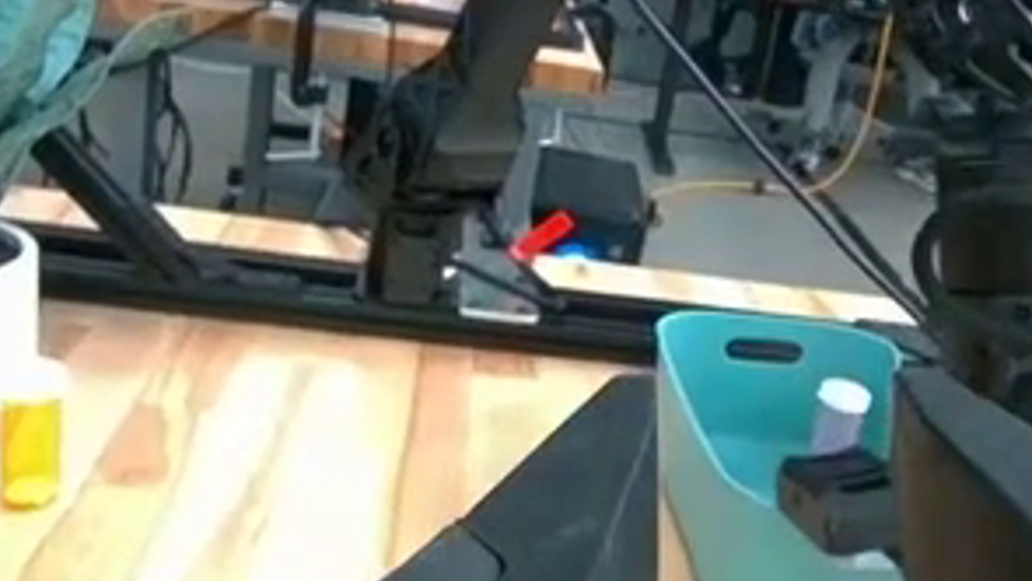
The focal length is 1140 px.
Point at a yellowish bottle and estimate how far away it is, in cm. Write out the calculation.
Location: (33, 414)
Opposite edges: (25, 510), (35, 363)
Span in the image = √((35 - 25)² + (510 - 363)²) = 147 px
True span ≈ 6.5 cm
Distance from the camera = focal length × true span / span in the image = 1140 × 6.5 / 147 = 50.4 cm
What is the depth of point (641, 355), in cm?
73.7
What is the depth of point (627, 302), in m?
0.786
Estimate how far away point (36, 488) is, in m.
0.483
